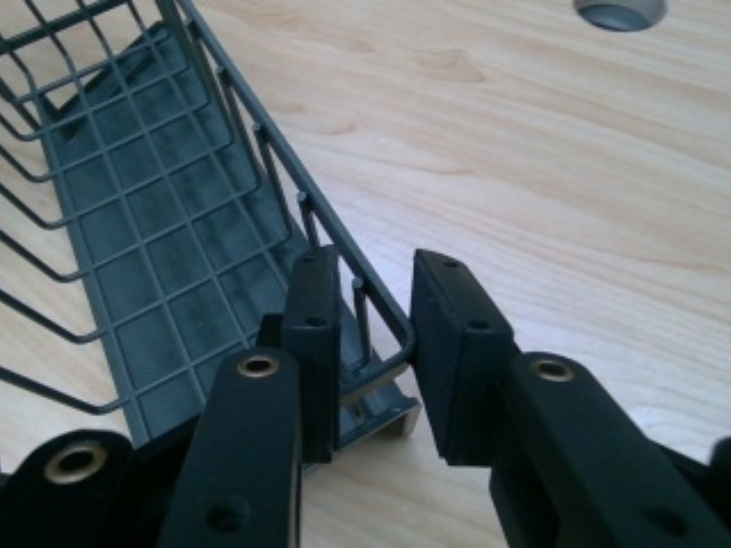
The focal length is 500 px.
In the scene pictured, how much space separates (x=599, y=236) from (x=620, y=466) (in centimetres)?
19.6

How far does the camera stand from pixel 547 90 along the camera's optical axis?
10.74 inches

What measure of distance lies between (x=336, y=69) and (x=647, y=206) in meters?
0.179

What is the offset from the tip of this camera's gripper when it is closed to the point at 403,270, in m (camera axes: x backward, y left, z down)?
(-0.114, -0.015, -0.008)

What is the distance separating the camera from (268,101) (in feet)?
0.916

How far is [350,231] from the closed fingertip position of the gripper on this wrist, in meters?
0.128

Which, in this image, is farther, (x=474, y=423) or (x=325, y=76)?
(x=325, y=76)

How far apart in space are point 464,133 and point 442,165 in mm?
24

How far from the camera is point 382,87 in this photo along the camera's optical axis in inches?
11.01

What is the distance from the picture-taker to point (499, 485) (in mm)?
78

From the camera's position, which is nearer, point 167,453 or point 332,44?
point 167,453

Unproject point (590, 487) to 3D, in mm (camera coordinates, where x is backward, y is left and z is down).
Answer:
(-52, -23, 22)

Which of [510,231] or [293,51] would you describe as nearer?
[510,231]

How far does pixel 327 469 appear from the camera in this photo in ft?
0.619

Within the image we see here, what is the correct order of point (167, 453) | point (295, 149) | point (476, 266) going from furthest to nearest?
1. point (295, 149)
2. point (476, 266)
3. point (167, 453)

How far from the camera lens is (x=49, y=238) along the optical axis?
0.797ft

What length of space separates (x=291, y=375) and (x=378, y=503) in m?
0.135

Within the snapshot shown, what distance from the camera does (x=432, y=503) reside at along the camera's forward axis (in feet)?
0.598

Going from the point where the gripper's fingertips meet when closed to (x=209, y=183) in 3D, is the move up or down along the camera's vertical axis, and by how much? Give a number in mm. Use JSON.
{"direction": "up", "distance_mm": 51}

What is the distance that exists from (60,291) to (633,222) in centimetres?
26.9

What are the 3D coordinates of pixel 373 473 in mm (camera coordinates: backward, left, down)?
(-187, -3, 75)

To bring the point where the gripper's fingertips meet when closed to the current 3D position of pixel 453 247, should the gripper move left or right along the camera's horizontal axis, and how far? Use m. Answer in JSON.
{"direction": "right", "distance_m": 0.038}

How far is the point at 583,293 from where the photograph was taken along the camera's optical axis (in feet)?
0.714

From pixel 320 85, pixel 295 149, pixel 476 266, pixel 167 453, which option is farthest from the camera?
pixel 320 85

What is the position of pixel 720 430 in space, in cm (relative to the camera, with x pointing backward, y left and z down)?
(-19.0, -13.1, 5.8)

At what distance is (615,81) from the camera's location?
27.3 cm

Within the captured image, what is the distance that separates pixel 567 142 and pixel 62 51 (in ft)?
0.861
